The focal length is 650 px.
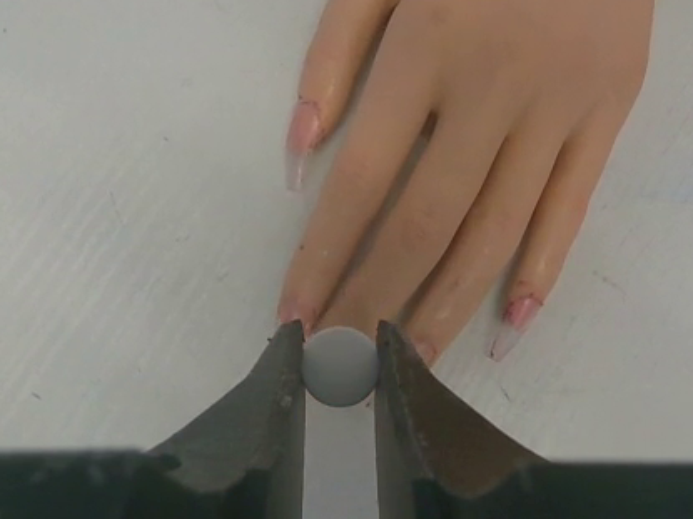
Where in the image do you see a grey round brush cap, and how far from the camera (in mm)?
(343,367), 125 mm

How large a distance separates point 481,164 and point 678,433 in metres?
0.092

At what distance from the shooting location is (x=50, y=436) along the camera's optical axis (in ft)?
0.582

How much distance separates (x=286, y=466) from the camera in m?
0.078

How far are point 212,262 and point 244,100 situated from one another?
49 mm

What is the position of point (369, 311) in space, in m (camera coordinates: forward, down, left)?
(0.170, 0.013, -0.006)

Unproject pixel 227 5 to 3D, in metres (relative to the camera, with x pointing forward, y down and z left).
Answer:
(0.198, -0.077, 0.036)

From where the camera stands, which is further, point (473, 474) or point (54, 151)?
point (54, 151)

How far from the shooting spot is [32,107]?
0.193 m

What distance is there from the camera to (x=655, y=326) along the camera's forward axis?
0.181 meters

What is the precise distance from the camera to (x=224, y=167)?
0.189 m

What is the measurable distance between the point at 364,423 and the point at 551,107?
3.76 inches

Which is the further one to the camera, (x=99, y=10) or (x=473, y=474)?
(x=99, y=10)

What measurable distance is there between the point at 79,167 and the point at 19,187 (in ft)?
0.060

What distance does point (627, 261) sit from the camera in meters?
0.184

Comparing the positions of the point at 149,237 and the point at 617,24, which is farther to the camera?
the point at 149,237

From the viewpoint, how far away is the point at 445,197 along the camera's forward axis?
0.536 ft

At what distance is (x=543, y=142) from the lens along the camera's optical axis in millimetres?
163
